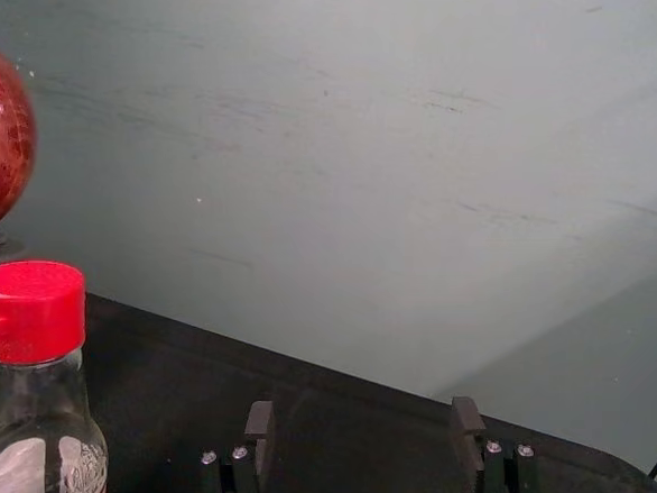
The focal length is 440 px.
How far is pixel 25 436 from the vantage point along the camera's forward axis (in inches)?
6.52

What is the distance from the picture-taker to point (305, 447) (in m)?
0.32

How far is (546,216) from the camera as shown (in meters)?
0.63

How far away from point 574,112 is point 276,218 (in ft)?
1.50

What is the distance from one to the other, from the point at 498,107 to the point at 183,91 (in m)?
0.48

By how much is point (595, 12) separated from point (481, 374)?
544mm

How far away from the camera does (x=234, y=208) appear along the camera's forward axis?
0.75m

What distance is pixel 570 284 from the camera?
65.0 cm

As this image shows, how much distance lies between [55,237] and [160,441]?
0.72 meters

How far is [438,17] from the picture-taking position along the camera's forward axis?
1.911 ft

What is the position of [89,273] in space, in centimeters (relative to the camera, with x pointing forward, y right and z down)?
(87.2, -47.4, 5.3)

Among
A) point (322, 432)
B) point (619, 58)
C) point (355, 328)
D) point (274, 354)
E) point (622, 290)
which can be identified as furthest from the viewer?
point (355, 328)

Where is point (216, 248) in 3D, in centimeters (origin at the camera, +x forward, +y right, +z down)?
(78.0, -19.6, 0.4)

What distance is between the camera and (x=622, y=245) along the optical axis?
613 mm

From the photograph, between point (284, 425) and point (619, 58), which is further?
point (619, 58)

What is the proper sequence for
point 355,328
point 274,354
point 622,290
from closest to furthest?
1. point 274,354
2. point 622,290
3. point 355,328

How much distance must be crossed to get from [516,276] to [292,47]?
47.7cm

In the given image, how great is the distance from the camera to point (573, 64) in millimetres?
559

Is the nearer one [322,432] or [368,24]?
[322,432]

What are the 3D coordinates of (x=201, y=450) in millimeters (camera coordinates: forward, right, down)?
(304, -88, 142)

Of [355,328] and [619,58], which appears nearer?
[619,58]

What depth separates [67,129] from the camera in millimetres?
778

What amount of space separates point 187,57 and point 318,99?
0.717 feet
